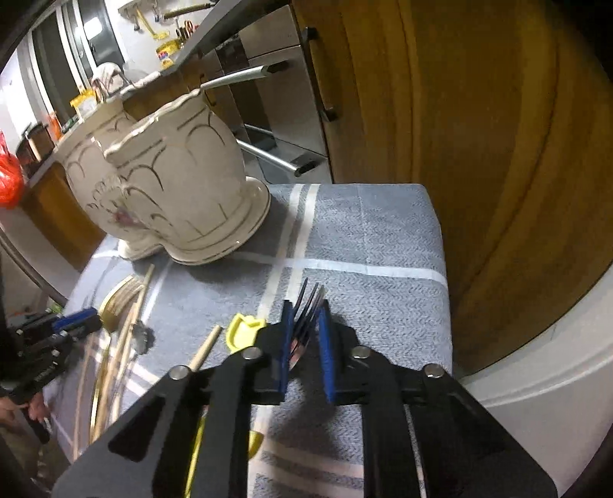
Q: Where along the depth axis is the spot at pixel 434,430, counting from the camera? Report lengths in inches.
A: around 1.8 in
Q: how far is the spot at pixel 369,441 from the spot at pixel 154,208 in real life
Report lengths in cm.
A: around 15.0 cm
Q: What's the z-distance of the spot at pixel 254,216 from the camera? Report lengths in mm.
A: around 167 mm
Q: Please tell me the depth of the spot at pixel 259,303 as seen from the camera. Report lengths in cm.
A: around 14.7 cm
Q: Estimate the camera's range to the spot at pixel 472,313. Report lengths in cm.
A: around 28.9 cm
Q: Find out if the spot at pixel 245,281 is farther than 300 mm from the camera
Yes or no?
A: no
